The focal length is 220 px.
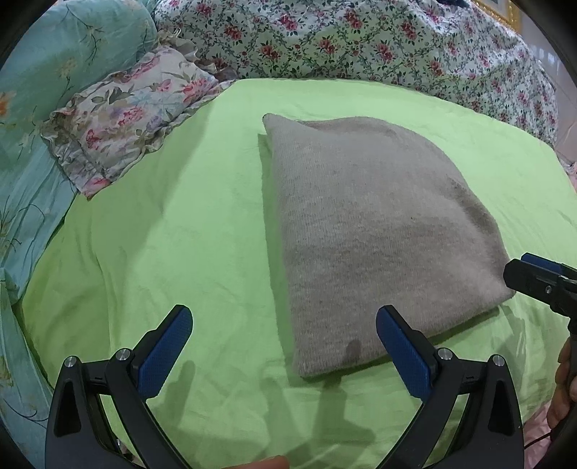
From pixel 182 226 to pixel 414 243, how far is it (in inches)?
9.58

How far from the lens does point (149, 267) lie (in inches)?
8.30

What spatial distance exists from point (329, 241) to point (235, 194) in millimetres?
156

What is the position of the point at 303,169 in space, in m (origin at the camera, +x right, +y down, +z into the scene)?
(0.018, -0.064, 0.192)

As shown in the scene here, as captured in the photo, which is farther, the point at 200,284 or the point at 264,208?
the point at 264,208

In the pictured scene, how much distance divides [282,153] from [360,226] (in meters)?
0.114

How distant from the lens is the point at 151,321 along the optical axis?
0.175 meters

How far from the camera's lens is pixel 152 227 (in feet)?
0.817

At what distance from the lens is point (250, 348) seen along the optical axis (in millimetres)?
164

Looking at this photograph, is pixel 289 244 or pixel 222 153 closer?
pixel 289 244

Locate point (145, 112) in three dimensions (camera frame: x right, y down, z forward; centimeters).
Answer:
(-28.2, -26.3, 33.2)

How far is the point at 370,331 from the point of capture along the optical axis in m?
0.133

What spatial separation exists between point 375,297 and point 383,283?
0.012 meters

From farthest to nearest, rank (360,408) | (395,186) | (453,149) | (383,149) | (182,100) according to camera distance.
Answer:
(182,100) > (453,149) > (383,149) > (395,186) > (360,408)

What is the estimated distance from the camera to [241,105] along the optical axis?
1.296ft

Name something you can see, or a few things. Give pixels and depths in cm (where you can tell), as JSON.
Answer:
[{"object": "green sheet", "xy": [152, 253], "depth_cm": 22.3}, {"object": "flowered pillow", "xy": [123, 115], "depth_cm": 29.9}, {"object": "flowered quilt", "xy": [361, 40]}, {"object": "folded grey sweater", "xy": [368, 231], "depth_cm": 15.7}, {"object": "teal pillow", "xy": [61, 58]}]

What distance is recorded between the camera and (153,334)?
7.9 cm

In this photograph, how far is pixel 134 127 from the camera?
1.069ft
